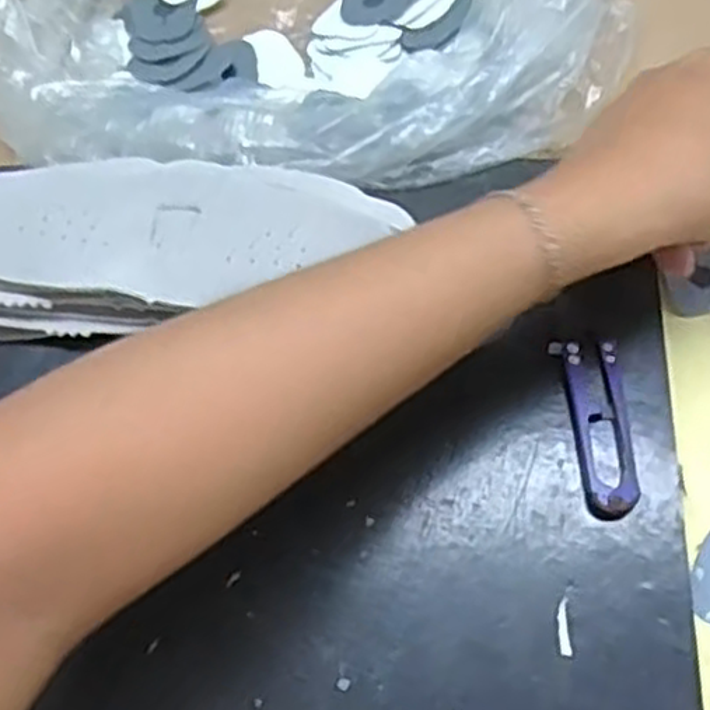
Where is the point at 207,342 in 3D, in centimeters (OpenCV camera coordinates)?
(-4.1, -0.4, 26.6)

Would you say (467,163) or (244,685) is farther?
(467,163)

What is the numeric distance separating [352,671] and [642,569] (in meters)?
0.114

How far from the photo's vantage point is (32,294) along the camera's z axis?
1.249 ft

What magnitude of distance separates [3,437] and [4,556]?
0.103 ft

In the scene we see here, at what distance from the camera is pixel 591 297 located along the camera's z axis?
38.0 centimetres

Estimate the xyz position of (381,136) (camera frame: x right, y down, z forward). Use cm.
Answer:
(1.1, -9.3, 39.9)

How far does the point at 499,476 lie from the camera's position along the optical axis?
0.365 meters

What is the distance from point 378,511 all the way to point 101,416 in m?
0.143

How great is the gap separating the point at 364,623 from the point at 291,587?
0.031 metres

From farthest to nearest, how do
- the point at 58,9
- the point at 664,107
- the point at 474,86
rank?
1. the point at 58,9
2. the point at 474,86
3. the point at 664,107

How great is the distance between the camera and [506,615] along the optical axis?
1.135 feet

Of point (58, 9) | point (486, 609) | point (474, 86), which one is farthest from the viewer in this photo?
point (58, 9)

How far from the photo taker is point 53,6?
0.451m

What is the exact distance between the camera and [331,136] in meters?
0.406

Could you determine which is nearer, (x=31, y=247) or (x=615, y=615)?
(x=615, y=615)

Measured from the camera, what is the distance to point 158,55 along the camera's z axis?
0.465m

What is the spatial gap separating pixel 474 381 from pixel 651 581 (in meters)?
0.102

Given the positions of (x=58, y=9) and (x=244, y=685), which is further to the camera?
(x=58, y=9)

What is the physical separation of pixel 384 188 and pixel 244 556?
166 mm

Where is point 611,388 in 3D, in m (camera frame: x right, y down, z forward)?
(0.102, 0.013, 0.369)

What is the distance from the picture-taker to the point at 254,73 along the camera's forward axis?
1.522 ft

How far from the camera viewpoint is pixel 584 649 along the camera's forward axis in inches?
13.31
